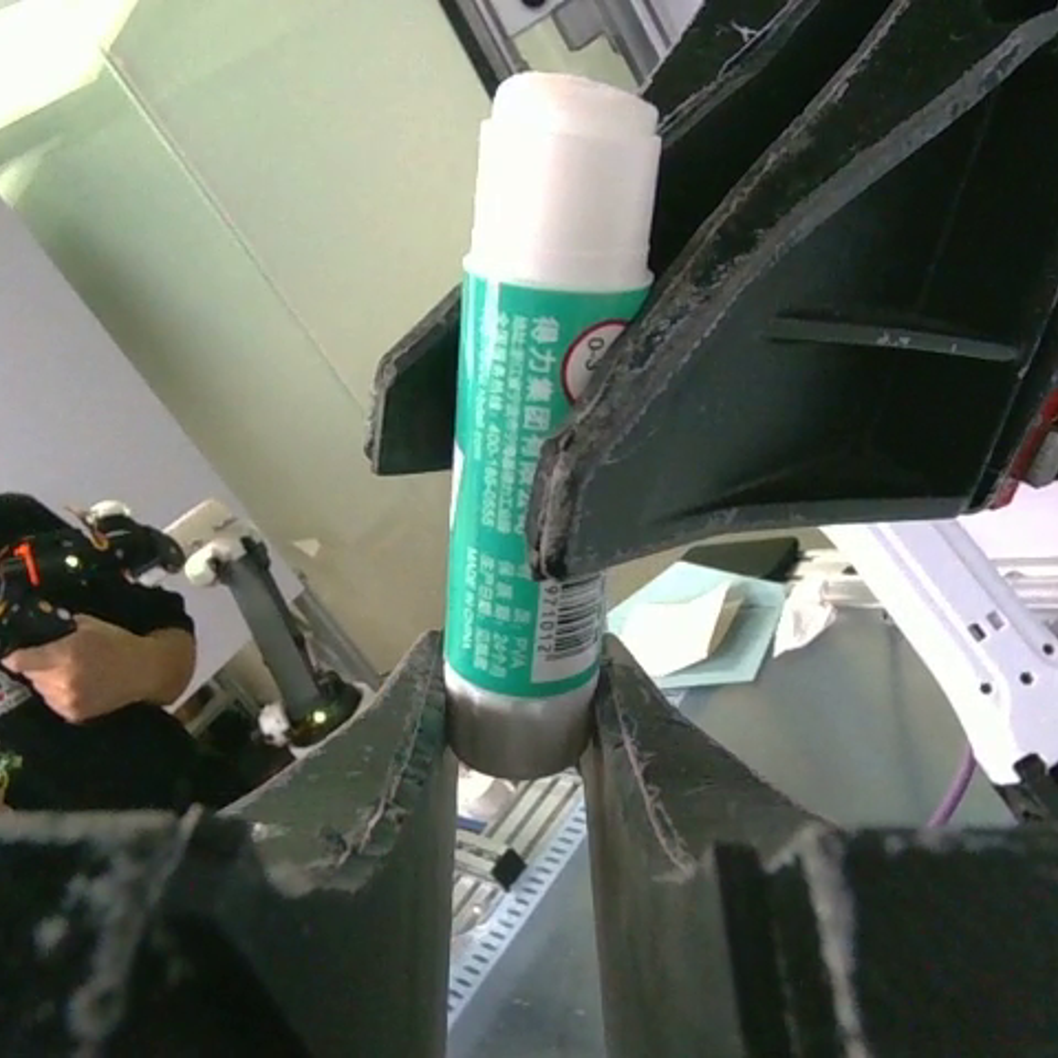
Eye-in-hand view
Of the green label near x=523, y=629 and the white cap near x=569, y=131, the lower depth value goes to the white cap.
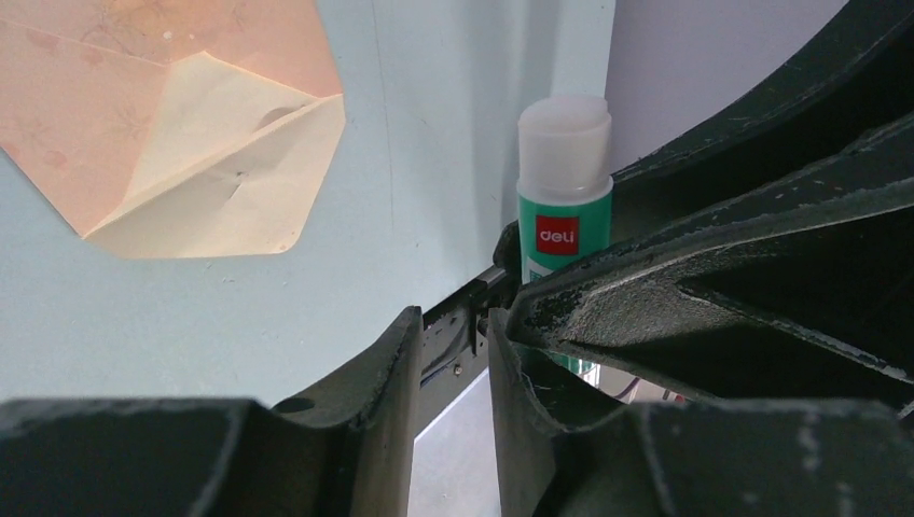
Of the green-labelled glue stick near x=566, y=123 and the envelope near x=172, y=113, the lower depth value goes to the green-labelled glue stick.
